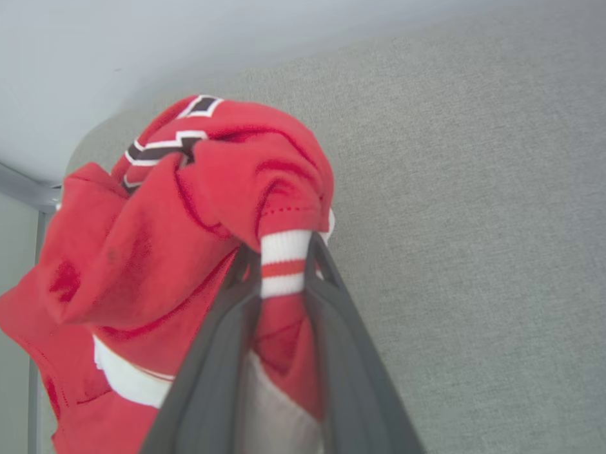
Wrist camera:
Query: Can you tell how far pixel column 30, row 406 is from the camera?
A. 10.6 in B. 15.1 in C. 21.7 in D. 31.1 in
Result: C.
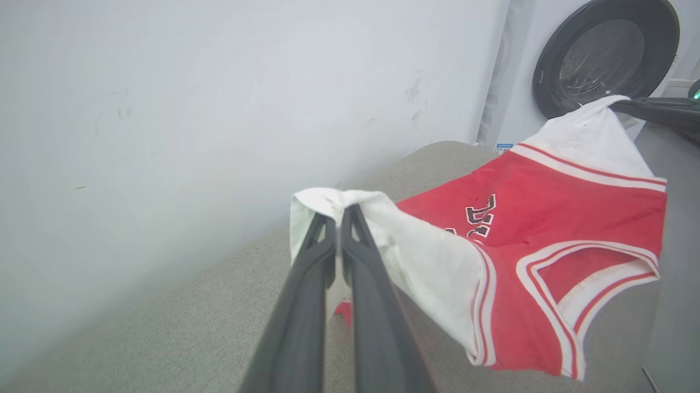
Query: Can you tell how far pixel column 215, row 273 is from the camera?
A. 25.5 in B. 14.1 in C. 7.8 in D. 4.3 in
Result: B.
